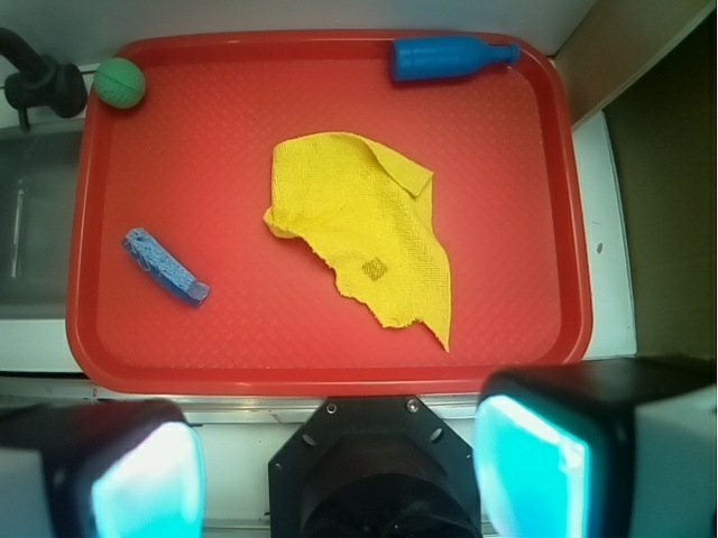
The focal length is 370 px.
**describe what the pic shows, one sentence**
A red tray by a small sink holds a yellow cloth, a blue bottle, a green ball and a small blue spongy piece, with black gripper parts at the bottom edge.

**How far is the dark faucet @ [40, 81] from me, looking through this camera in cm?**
27.9 centimetres

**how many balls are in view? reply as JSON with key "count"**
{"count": 1}

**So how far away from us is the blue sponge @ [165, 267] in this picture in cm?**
26.4 centimetres

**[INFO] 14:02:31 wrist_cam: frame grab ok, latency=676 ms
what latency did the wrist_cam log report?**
676 ms

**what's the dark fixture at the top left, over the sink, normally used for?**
dispensing water

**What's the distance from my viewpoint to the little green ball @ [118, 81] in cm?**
28.2 centimetres

